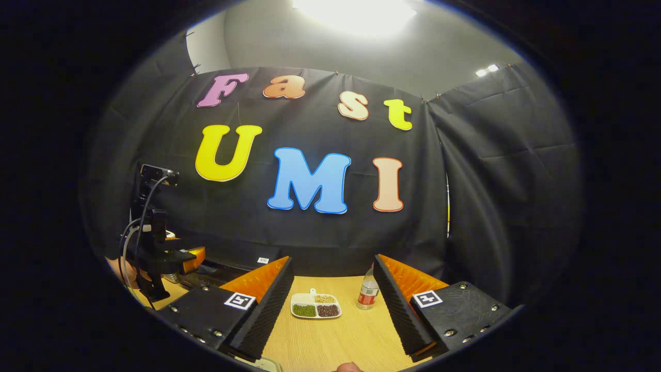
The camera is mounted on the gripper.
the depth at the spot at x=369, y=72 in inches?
It's 35.8 in away.

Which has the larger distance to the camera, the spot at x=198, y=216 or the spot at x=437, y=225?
The spot at x=437, y=225 is further away.

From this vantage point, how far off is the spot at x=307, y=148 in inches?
The camera is 26.6 in from the spot at x=307, y=148.

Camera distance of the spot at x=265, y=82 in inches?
The camera is 26.5 in from the spot at x=265, y=82.

